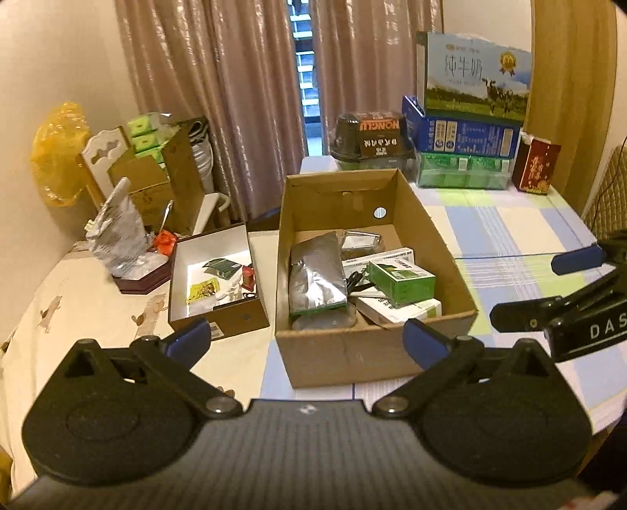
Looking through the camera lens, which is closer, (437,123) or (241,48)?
(437,123)

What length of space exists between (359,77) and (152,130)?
108.6cm

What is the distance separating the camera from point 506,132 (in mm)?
555

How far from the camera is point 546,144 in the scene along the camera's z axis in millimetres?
524

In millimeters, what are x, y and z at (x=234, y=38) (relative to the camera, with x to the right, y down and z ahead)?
(-393, -1128, 1232)

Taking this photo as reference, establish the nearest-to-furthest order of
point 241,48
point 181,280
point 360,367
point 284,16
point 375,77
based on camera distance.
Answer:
point 360,367 → point 181,280 → point 284,16 → point 241,48 → point 375,77

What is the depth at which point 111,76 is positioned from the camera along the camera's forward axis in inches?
50.09

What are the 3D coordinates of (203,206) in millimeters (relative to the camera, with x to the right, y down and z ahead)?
(-520, -213, 1385)

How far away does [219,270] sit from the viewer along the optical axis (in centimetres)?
92.8

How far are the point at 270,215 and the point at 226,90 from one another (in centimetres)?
85.4

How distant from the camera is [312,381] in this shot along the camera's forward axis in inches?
13.23

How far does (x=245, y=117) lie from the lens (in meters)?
1.544

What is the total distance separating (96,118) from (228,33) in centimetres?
88.9

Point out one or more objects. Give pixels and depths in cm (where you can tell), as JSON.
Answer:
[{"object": "green box", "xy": [401, 283], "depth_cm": 34.6}, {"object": "smaller open box", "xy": [216, 326]}, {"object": "silver pouch", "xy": [315, 281], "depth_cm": 41.4}, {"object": "cardboard box", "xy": [364, 353], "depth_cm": 29.4}]

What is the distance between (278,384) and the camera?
358 millimetres

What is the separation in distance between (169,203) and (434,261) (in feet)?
3.309

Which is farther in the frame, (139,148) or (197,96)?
(197,96)

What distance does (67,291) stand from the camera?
0.928 m
